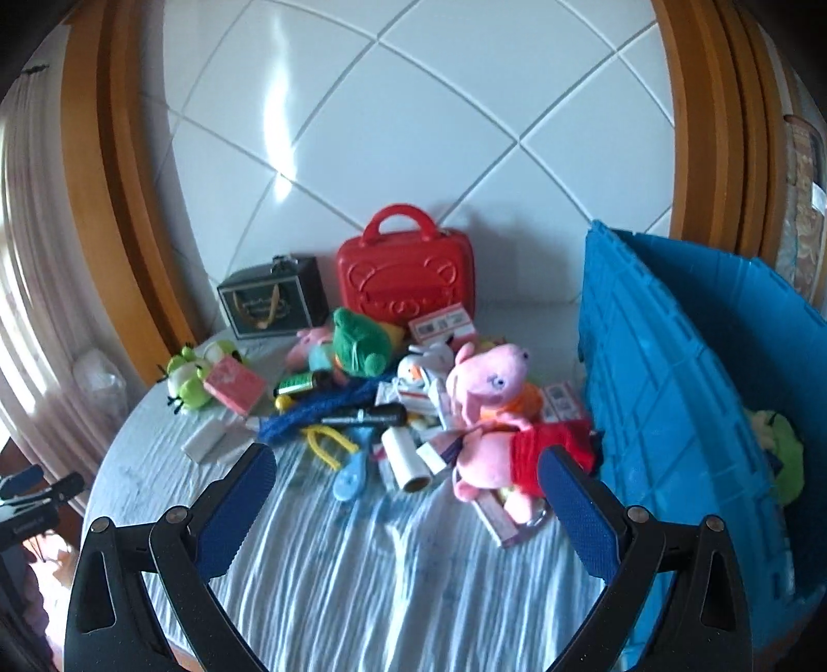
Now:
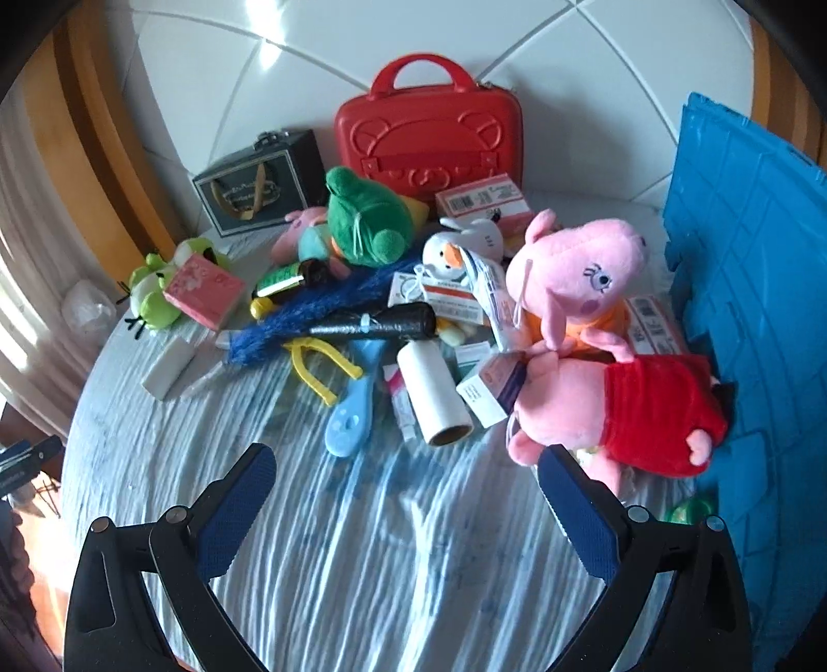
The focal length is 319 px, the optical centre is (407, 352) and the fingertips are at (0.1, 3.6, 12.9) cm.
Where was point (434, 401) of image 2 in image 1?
[405, 462]
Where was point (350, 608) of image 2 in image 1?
[351, 600]
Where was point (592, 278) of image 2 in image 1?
[493, 382]
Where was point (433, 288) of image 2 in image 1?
[405, 393]
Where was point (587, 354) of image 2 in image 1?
[503, 428]
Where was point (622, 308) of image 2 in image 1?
[535, 396]
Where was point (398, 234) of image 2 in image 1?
[381, 356]
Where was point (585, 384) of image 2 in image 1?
[498, 446]
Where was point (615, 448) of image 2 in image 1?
[523, 485]
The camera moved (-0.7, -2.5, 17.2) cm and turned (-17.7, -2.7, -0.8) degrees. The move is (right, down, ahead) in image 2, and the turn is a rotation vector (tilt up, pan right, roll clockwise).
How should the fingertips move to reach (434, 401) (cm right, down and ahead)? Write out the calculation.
Match in image 1: (405, 462)
Lens distortion: too large to triangulate
Depth ≈ 28.2 cm
Right of the camera = (x − centre x) × depth ÷ focal length = (434 − 407) × 28.2 ÷ 319 = 2.4 cm
Down from the camera = (y − centre y) × depth ÷ focal length = (401 − 352) × 28.2 ÷ 319 = 4.3 cm
Offset = (right, down, depth) − fingertips = (2.4, 4.3, 28.2) − (0.1, 3.6, 12.9) = (2.3, 0.7, 15.3) cm
Between the fingers? no
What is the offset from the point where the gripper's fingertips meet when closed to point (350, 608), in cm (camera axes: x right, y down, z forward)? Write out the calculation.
Match in image 1: (351, 600)
Lens distortion: large, but it mostly cancels out here
Corrected for the turn = (351, 600) rotated by (17.7, 2.7, 0.8) degrees = (372, 468)
Parallax in y = 468 − 608 = -140 px
Pixels from centre = 468 − 352 = 116 px
Depth = (focal length × move down − pixels from centre × move ahead) ÷ parallax = (319 × (-2.5) − 116 × 17.2) ÷ (-140) = (-797.5 − 1995.2) ÷ (-140) = -2792.7 ÷ (-140) = 19.9 cm
Right of the camera ≈ -4.8 cm
Down from the camera ≈ 21.4 cm
Offset = (right, down, depth) − fingertips = (-4.8, 21.4, 19.9) − (0.1, 3.6, 12.9) = (-4.9, 17.8, 7.0) cm
Between the fingers? no
